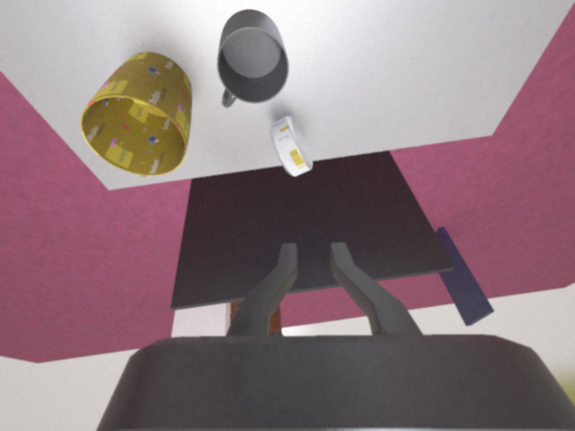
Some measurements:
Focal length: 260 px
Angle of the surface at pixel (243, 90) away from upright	0°
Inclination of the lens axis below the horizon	38°
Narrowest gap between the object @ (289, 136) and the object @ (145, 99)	105 mm
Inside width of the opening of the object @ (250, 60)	74 mm
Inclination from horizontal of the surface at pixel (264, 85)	89°
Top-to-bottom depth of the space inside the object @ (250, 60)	62 mm
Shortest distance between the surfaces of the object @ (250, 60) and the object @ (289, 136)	49 mm
